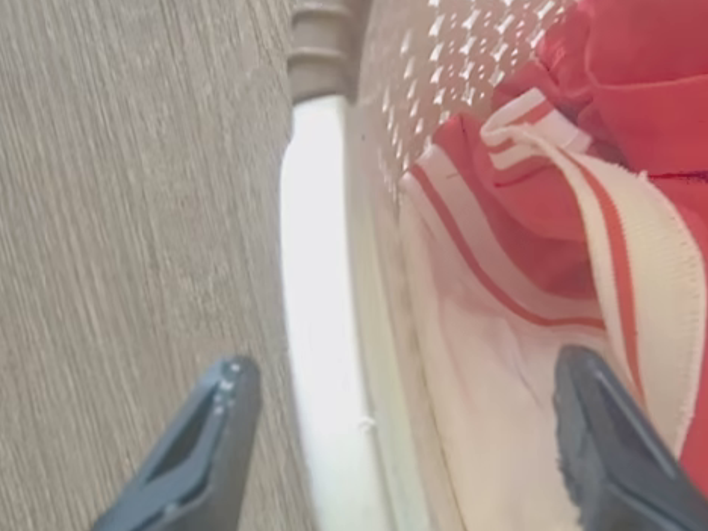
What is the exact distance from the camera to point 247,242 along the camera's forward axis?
281 mm

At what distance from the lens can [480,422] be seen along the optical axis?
0.215 metres

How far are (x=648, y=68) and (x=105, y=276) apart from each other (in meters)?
0.199

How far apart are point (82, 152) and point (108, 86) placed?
0.088ft

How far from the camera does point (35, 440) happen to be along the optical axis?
0.913ft

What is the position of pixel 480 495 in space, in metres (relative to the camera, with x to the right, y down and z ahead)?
(0.036, 0.066, 0.210)

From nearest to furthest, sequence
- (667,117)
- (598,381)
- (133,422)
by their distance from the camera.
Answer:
(598,381) < (667,117) < (133,422)

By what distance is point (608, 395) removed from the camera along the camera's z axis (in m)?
0.086

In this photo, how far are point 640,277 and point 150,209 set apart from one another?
18.7 centimetres

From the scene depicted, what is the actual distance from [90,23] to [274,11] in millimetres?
70

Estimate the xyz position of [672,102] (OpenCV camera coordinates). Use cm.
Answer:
(8.5, -4.4, 19.1)

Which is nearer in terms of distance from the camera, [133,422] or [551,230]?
[551,230]

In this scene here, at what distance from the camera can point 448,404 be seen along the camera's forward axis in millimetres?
215

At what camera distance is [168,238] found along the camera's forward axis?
0.281 metres

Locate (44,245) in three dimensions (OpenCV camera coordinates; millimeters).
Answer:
(-112, -7, 281)

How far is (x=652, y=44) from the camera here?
0.197 metres

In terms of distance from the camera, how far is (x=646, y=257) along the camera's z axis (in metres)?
0.157

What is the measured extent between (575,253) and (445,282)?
4.0cm

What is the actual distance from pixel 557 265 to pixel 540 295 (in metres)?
0.012

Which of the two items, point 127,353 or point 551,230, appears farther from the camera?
point 127,353

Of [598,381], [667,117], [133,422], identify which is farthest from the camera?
[133,422]

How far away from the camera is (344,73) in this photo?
0.129 metres

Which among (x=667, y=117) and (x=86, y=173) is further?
(x=86, y=173)
